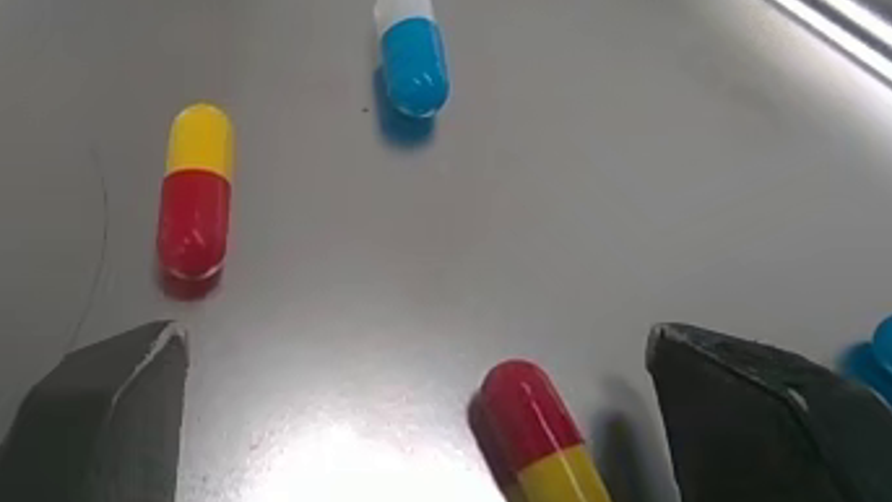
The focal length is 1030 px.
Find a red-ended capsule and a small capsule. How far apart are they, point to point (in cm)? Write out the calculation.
Red-ended capsule: at (193, 209), depth ≈ 10.8 cm
Small capsule: at (414, 50), depth ≈ 12.1 cm
Difference across the image ≈ 3.1 cm
Depth difference = 12.1 - 10.8 = 1.3 cm
Straight-line distance = √(difference across the image² + depth difference²) = √(3.1² + 1.3²) = 3.4 cm
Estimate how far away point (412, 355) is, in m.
0.108
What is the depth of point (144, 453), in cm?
9.4
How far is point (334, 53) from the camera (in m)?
0.127
